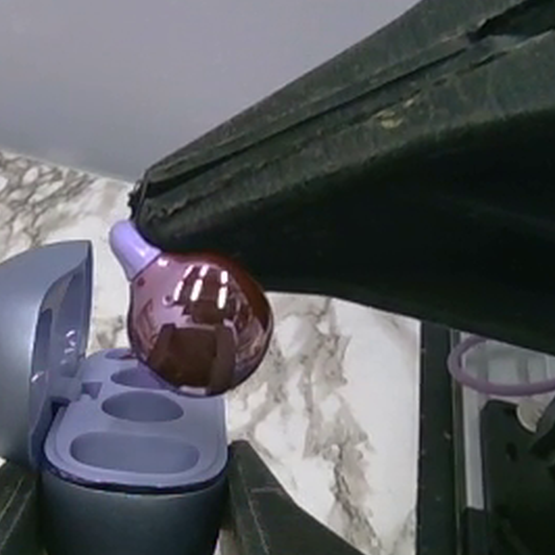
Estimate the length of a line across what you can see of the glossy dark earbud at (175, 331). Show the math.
Actual span ≈ 1.6 cm
Endpoints: (160, 375), (202, 253)
Span in the image = sqrt((202 - 160)^2 + (375 - 253)^2) = 129 px
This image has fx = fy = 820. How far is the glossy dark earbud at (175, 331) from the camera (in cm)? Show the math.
Depth = focal length * actual span / span in the image = 820 * 1.6 / 129 = 10.2 cm
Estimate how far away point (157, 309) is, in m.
0.101
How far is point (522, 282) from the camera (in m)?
0.122
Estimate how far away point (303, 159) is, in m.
0.099
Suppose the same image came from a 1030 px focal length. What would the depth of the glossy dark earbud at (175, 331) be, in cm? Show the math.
Depth = focal length * actual span / span in the image = 1030 * 1.6 / 129 = 12.8 cm
